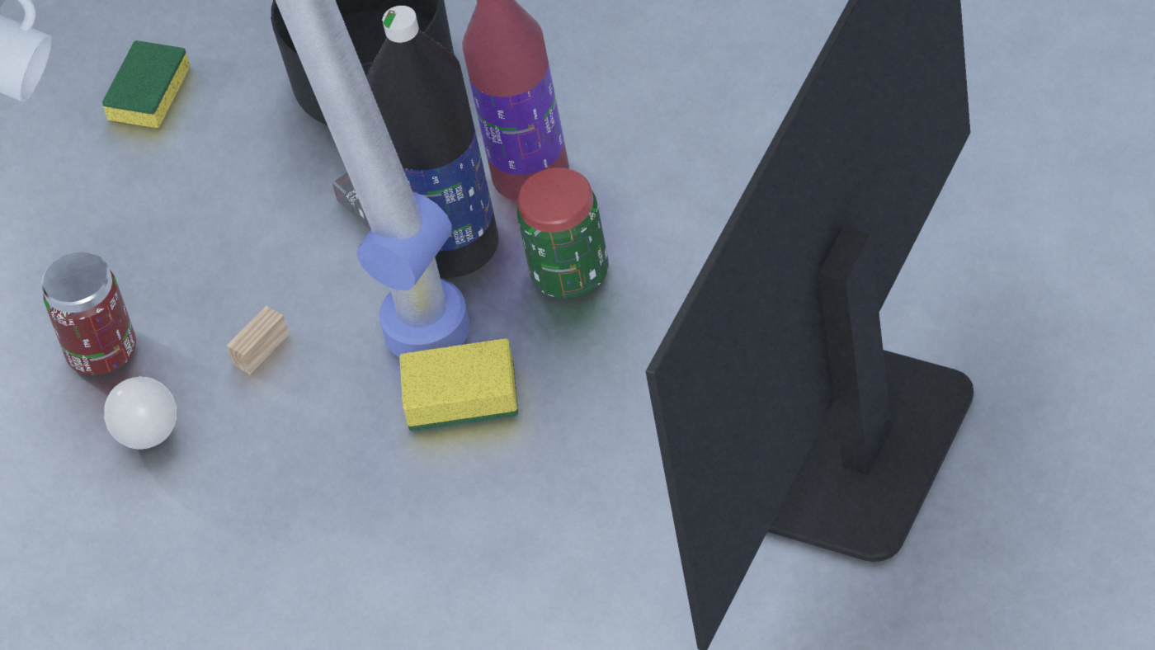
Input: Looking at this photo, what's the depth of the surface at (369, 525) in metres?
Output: roughly 3.40 m
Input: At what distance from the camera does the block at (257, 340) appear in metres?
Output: roughly 3.52 m
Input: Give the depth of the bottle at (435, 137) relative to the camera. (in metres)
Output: roughly 3.43 m
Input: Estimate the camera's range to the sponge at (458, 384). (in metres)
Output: roughly 3.45 m
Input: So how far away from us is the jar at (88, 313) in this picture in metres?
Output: roughly 3.48 m
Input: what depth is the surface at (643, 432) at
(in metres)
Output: roughly 3.43 m
